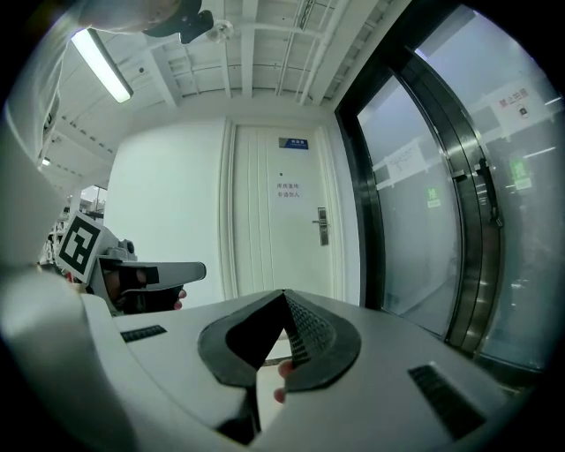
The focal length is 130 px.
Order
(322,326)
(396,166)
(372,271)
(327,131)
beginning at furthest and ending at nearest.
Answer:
(327,131) > (372,271) > (396,166) > (322,326)

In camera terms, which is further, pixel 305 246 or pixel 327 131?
pixel 327 131

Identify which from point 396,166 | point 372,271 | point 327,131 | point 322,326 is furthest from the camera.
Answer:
point 327,131

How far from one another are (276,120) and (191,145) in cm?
85.7

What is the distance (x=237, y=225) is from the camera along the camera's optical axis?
1033 mm

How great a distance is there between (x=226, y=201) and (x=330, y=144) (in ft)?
3.786

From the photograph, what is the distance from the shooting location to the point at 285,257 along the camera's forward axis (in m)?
1.073

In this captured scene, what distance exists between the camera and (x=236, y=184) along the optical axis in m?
1.056

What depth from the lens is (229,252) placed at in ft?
3.173

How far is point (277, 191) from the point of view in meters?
1.108

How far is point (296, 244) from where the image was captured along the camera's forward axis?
1096 millimetres

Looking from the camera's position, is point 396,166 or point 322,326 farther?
point 396,166

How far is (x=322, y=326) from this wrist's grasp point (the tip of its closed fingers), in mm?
52

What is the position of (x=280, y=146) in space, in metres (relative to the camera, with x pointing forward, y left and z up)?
(1.148, 0.031, 0.746)

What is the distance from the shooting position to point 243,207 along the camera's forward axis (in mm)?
1051

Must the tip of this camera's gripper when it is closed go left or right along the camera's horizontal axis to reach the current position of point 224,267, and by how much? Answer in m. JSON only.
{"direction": "left", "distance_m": 0.439}

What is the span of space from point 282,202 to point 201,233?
0.691 metres

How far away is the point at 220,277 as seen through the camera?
0.922 metres

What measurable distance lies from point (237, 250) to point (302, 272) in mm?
561

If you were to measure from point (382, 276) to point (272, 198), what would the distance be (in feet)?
3.991

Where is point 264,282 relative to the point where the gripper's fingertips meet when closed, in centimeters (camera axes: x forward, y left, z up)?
(92.0, 14.8, -40.8)

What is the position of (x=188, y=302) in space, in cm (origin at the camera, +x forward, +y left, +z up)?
(85.6, 76.9, -62.5)

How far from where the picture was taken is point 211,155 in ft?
3.265

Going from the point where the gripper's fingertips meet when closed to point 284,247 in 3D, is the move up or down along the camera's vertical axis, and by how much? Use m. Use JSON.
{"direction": "down", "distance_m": 0.130}

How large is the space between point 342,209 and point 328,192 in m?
0.201

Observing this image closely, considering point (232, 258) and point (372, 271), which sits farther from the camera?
point (372, 271)

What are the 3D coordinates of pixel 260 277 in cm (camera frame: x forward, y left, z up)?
(102.6, 18.3, -42.3)
